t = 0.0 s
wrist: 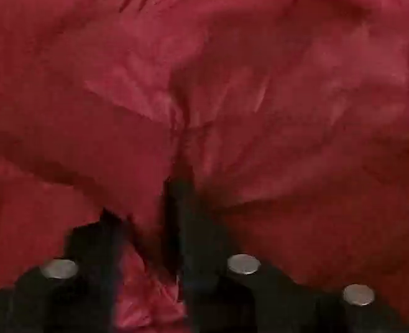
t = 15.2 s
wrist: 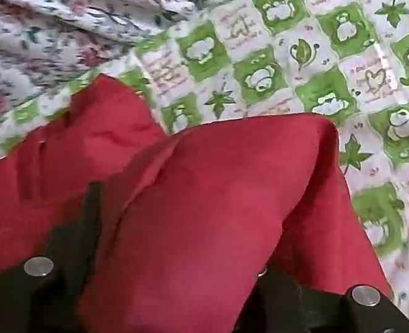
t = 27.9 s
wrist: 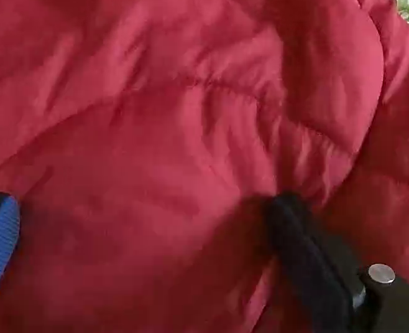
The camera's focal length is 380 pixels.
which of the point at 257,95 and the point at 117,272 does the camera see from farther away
point at 257,95

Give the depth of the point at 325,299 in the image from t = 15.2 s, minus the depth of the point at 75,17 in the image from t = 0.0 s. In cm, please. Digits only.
-13.4

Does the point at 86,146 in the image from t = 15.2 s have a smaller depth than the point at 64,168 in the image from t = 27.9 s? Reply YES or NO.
NO

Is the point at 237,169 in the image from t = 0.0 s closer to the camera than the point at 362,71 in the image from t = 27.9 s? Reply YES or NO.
NO

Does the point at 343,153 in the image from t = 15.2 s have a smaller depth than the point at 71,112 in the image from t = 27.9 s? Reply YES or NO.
NO

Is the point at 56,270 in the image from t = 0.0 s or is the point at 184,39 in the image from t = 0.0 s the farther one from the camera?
point at 184,39 in the image from t = 0.0 s

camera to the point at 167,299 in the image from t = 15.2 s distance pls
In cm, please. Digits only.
7.1

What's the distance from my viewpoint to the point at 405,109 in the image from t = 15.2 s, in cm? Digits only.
23.6

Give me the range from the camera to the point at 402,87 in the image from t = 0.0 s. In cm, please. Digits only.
17.3

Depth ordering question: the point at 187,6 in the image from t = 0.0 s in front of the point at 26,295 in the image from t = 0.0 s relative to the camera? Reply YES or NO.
NO

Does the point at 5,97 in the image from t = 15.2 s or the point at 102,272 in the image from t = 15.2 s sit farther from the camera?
point at 5,97 in the image from t = 15.2 s

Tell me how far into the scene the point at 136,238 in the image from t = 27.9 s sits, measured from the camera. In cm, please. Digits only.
10.6

